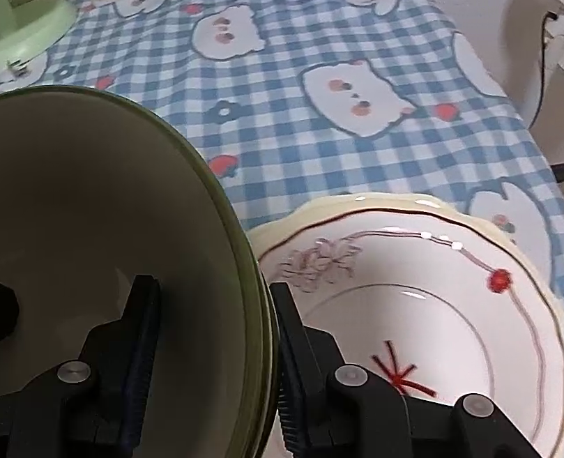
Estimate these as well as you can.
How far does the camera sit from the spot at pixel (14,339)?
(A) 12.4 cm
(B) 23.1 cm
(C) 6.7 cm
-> (A) 12.4 cm
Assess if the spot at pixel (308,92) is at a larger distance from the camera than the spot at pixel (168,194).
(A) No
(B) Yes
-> (B) Yes
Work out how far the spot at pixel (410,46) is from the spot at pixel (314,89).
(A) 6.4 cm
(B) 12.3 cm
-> (B) 12.3 cm
